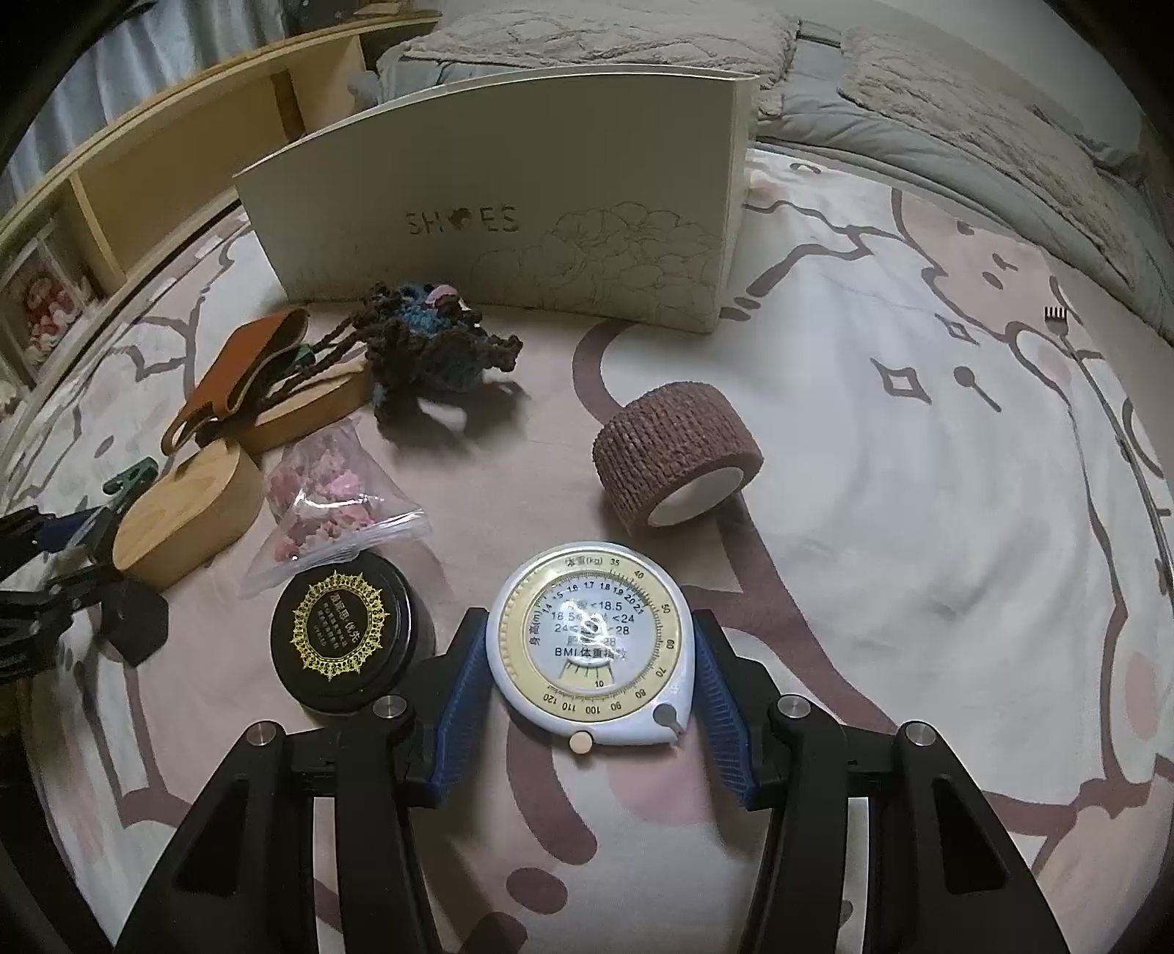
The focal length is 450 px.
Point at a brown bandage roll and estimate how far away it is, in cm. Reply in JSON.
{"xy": [674, 452], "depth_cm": 10.6}
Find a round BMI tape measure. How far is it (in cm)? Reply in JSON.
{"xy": [588, 634], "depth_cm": 10.6}
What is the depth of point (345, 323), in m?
0.204
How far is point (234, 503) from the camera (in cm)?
13.8
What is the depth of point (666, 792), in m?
0.094
